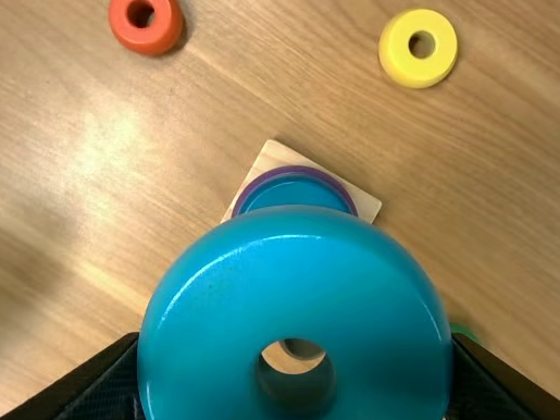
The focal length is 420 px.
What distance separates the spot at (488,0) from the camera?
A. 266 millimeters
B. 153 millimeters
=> A
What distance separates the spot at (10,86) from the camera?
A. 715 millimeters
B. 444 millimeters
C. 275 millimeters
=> C
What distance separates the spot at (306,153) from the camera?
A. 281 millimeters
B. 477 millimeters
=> A
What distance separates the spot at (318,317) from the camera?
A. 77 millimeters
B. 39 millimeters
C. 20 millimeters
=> A
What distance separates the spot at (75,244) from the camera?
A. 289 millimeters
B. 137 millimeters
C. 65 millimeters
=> A
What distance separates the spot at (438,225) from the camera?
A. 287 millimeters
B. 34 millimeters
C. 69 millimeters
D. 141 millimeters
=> A
